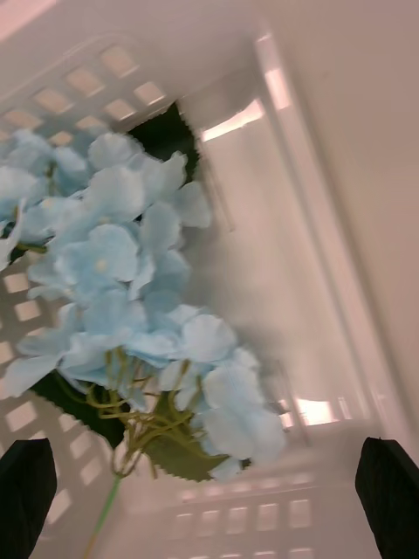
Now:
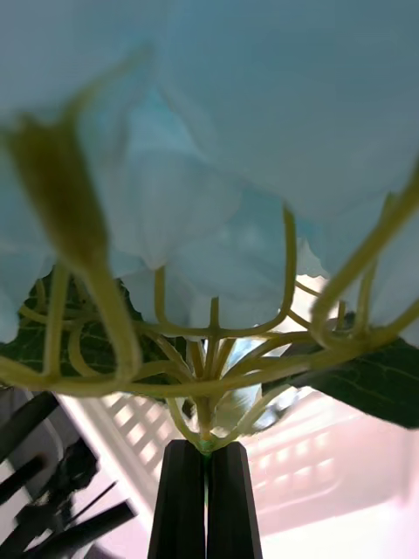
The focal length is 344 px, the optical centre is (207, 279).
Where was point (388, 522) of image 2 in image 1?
out of view
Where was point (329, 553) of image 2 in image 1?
out of view
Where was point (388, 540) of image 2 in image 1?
out of view
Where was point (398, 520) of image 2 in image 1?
out of view
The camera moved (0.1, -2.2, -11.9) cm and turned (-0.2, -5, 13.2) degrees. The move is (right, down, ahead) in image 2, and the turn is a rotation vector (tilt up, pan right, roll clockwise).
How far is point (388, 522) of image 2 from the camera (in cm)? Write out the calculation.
Match in image 1: out of view, so can't triangulate
Depth by eye ≈ 39.2 cm
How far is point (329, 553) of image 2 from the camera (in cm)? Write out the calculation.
Match in image 1: out of view, so can't triangulate
Depth by eye ≈ 42.5 cm
